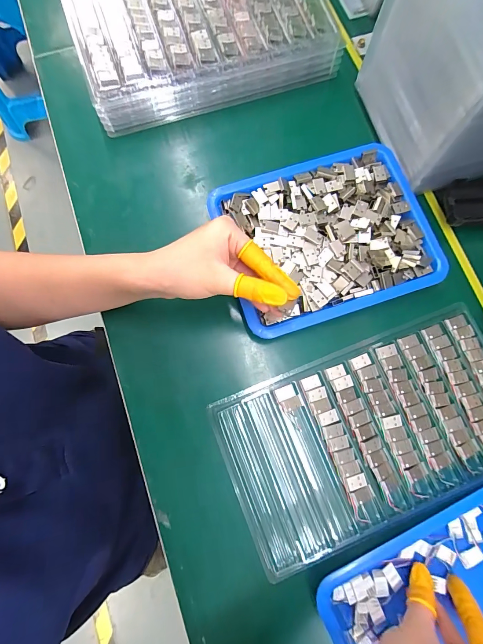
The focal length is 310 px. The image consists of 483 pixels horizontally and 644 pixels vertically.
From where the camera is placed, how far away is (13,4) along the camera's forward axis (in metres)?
0.872

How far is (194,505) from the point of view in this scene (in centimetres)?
30.1

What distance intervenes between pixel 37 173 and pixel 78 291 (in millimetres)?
1417

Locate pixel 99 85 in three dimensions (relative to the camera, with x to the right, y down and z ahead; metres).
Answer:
(-0.157, -0.260, 0.347)

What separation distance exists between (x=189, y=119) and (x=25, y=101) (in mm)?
1191

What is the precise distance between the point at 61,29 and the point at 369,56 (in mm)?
406

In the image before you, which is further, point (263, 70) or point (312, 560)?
point (263, 70)

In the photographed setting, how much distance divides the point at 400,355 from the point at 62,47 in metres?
0.579

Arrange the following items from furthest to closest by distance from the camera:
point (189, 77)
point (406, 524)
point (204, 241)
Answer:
point (189, 77) → point (406, 524) → point (204, 241)

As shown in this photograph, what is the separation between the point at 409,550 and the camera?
28.7 cm

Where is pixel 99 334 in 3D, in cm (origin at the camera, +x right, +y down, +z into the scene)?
(-22.1, 2.0, 49.0)

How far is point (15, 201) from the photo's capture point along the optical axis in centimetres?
122.2

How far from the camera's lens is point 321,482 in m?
0.300

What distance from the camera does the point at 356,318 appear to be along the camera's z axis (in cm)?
34.7

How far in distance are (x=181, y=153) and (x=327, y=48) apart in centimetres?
20.9

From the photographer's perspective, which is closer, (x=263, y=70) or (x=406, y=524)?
(x=406, y=524)

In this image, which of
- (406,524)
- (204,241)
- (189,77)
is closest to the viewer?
(204,241)

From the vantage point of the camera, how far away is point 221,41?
1.187 feet

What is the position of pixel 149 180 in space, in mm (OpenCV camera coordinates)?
(-109, -167, 372)

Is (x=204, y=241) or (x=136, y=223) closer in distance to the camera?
(x=204, y=241)

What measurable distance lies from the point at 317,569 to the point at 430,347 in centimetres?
23.7

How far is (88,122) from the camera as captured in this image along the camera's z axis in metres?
0.398

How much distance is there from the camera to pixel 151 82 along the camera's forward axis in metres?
0.350
